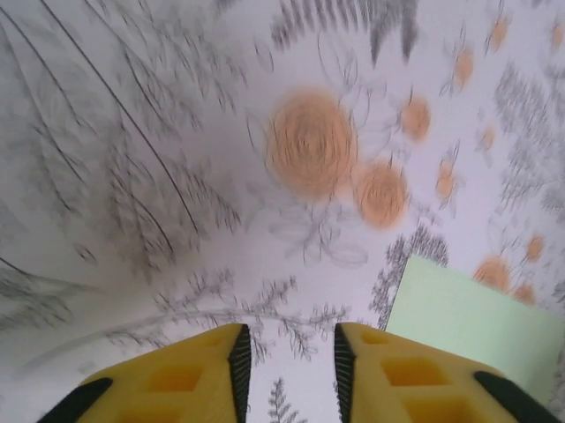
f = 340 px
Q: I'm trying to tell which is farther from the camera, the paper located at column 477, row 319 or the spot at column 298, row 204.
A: The paper located at column 477, row 319
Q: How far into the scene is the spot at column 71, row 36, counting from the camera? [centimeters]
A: 9.1 cm
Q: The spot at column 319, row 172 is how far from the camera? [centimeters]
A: 13.4 cm
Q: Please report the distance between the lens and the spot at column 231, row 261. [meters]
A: 0.119 m
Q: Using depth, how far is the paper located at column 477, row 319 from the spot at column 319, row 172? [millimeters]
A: 141 mm
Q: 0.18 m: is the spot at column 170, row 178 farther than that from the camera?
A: No
